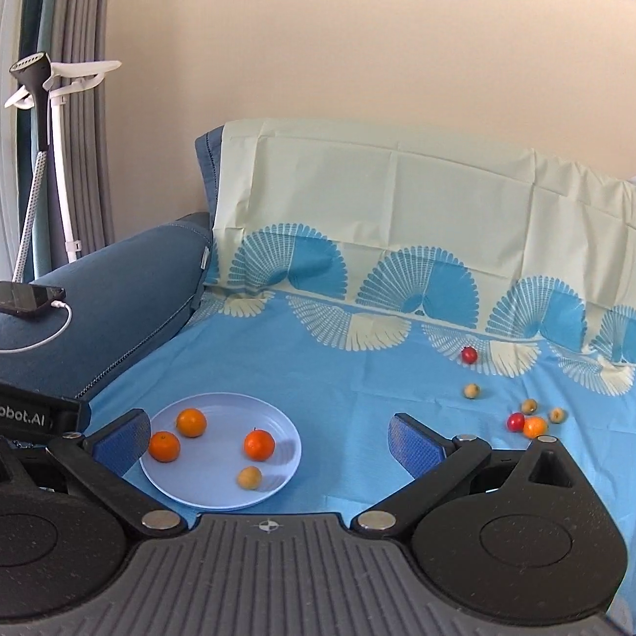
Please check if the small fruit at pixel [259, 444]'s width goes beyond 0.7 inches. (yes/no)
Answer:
Yes
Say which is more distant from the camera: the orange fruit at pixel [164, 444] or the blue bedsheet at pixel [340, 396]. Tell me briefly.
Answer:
The blue bedsheet sits farther back.
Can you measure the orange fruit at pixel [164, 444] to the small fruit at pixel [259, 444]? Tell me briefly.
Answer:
Just about 4 inches.
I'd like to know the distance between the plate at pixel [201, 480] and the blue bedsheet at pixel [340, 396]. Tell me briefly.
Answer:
I get 10 inches.
